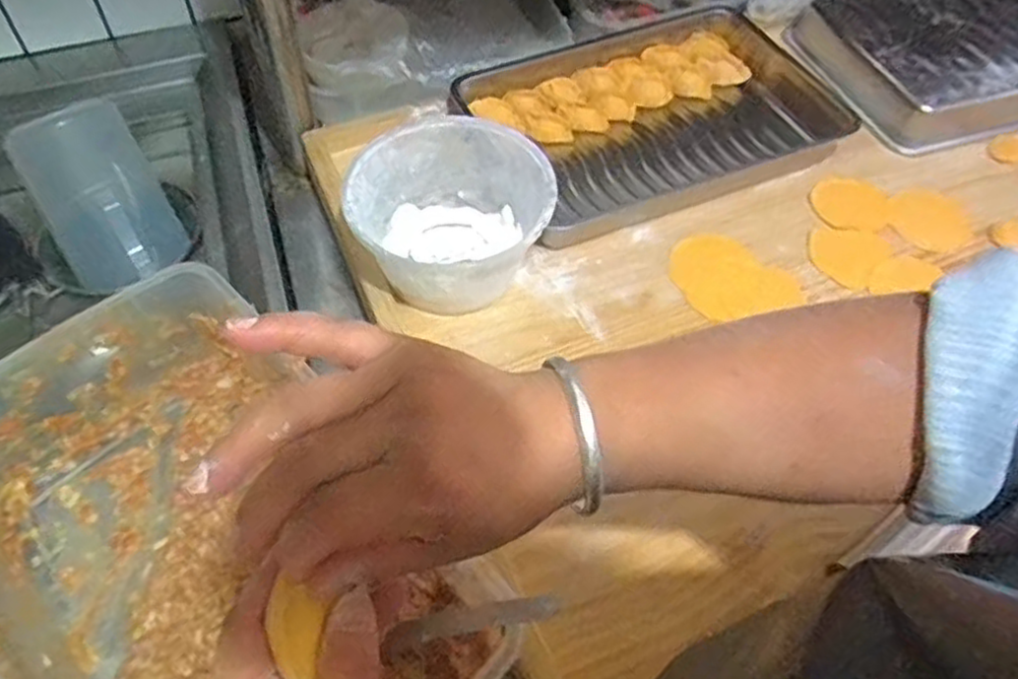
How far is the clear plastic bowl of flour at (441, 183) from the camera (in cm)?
59.9
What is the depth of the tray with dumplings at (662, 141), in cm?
71.3
